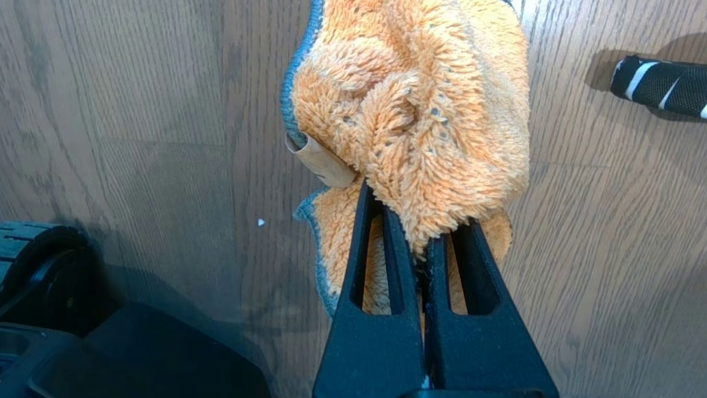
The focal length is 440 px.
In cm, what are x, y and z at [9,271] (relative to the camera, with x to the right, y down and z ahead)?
(-28.1, 5.9, 37.1)

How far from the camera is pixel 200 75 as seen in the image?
398 millimetres

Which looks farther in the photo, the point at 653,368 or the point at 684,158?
the point at 653,368

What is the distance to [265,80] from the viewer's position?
0.397 meters

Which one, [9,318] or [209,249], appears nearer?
[9,318]

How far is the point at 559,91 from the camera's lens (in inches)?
15.03

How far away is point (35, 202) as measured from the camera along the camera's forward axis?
0.465 metres

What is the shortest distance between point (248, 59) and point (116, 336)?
11.44 inches

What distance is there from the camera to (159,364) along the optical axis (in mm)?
432

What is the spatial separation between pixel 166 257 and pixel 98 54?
20.9cm

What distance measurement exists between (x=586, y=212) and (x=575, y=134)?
8.6cm

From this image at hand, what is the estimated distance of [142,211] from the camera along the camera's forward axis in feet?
1.503

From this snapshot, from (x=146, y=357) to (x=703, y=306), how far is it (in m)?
0.597

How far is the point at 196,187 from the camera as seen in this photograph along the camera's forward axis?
443mm

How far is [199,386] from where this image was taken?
0.438 metres

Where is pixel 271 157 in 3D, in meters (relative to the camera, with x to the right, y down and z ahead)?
(-0.079, -0.040, 0.427)

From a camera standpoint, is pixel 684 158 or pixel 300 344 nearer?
pixel 684 158

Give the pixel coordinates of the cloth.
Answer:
(415, 96)

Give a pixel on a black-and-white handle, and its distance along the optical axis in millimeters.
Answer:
(674, 84), 310 millimeters
